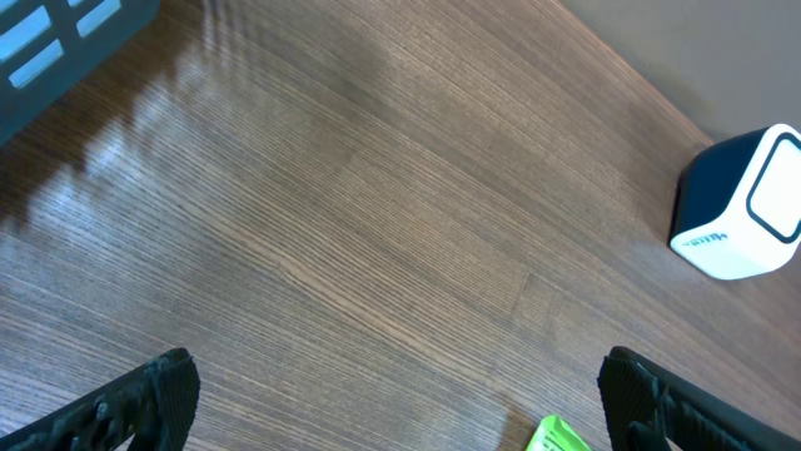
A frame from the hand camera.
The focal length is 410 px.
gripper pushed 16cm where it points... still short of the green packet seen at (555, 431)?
Nope
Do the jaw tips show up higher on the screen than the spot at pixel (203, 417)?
Yep
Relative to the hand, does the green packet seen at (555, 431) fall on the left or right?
Right
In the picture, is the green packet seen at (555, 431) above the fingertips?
Nope
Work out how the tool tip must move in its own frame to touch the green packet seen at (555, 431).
10.7cm right, 17.7cm down, 11.7cm forward
